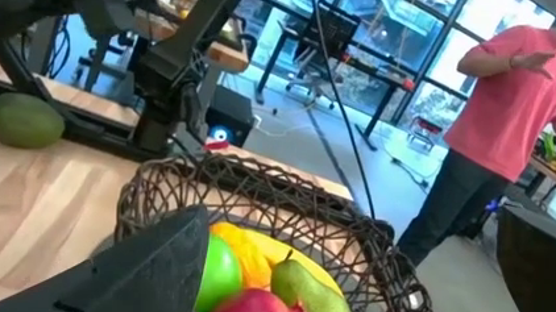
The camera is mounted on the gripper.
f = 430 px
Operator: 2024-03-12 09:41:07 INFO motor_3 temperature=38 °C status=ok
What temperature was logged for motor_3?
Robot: The log gives a temperature of 38 °C for motor_3.
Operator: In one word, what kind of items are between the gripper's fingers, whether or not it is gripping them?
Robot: Fruit
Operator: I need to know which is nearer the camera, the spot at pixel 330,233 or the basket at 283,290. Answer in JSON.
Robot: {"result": "basket at 283,290"}
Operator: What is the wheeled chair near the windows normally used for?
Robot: Sitting at a desk
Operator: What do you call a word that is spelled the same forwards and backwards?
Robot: A word that reads the same in both directions is called a palindrome.
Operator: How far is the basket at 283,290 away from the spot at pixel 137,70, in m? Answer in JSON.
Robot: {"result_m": 0.38}
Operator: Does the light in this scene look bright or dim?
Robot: Bright, with daylight from windows
